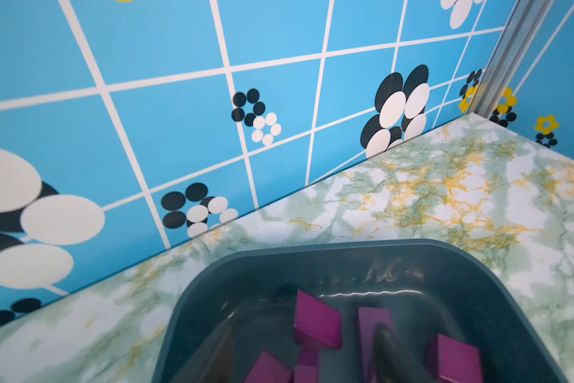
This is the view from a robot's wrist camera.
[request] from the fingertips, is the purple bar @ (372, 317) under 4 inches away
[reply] no
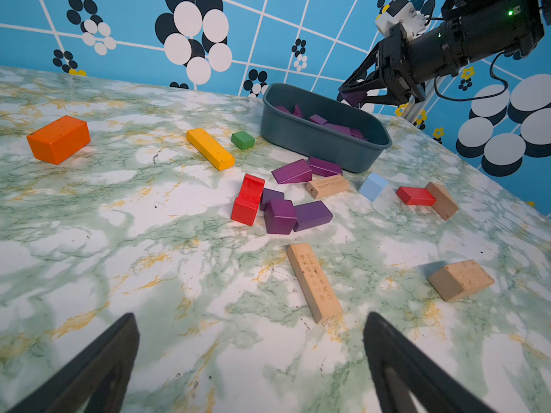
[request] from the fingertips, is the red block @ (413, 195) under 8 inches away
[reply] no
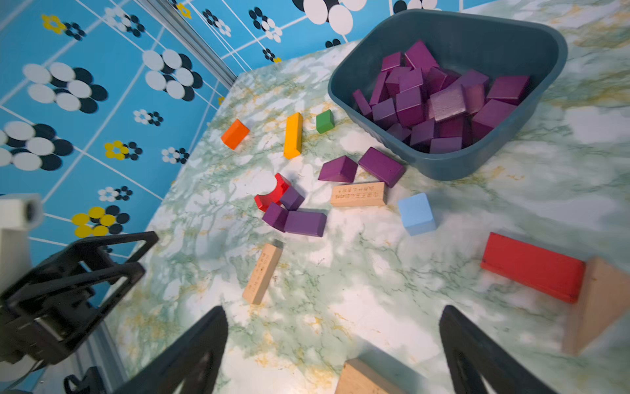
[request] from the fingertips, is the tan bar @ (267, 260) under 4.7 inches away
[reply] no
